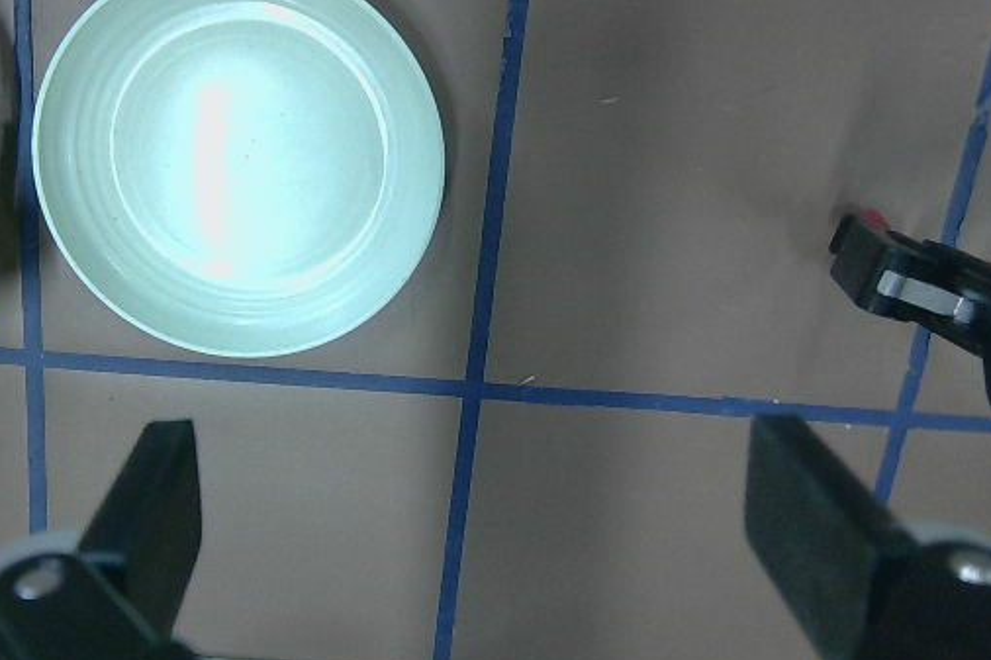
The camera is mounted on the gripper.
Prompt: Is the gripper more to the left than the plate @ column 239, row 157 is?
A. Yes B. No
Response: B. No

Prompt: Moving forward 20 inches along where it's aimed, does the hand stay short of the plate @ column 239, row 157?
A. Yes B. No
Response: B. No

